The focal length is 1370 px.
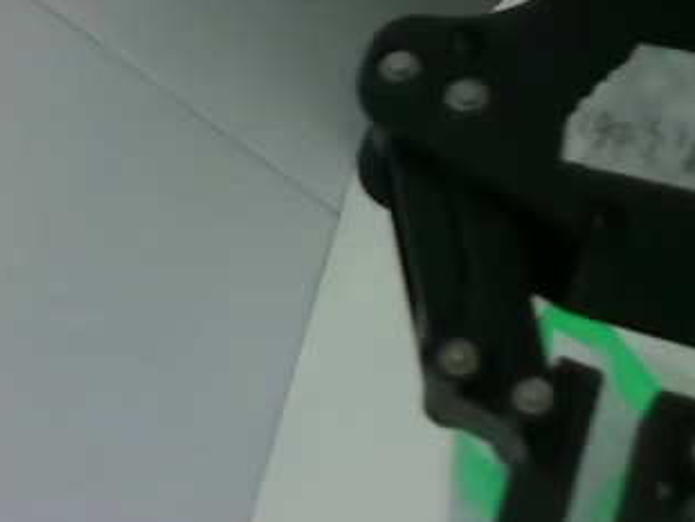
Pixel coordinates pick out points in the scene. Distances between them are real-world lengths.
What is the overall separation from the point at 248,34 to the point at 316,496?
35.4 cm

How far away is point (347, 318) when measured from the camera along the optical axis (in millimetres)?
702

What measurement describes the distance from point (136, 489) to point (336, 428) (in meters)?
0.096

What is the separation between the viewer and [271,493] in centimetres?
65.2

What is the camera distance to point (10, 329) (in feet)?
2.030

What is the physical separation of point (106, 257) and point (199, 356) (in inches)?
2.72

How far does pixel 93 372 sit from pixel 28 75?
0.168 metres

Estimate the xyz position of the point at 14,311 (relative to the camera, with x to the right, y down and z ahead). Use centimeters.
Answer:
(-15.4, 2.4, 62.5)

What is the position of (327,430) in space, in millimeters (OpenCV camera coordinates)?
(-9, 79, 636)

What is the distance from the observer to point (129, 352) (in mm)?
662

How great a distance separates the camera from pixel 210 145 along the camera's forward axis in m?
0.777

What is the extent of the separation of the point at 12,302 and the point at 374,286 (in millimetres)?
185

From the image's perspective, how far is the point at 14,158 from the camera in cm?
66.8

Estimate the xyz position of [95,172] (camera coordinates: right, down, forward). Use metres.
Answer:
(-0.131, -0.046, 0.704)

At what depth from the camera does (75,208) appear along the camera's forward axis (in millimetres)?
682

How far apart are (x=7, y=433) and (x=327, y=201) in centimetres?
29.6

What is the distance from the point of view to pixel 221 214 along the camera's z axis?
75.5 cm

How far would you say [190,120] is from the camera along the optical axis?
775 millimetres
